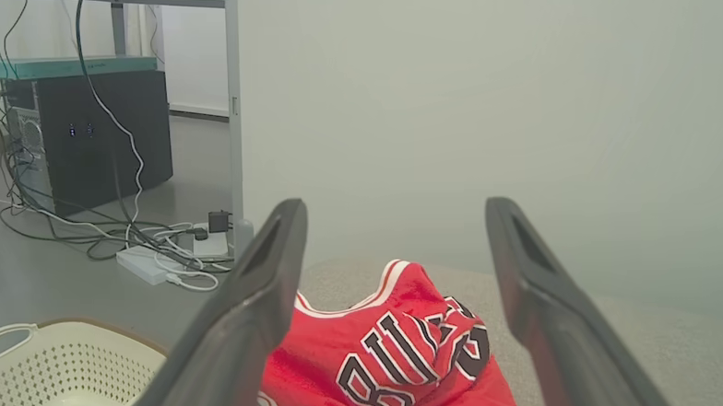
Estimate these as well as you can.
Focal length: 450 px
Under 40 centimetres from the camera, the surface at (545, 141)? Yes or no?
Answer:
no
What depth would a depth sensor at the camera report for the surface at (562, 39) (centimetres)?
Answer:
It's roughly 68.3 centimetres from the lens.
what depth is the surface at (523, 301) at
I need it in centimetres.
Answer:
Depth: 7.7 centimetres.
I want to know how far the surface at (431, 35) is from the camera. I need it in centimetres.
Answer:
About 75.4 centimetres.
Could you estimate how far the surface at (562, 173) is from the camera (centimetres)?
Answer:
About 74.7 centimetres.
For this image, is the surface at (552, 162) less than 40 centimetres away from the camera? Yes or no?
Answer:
no
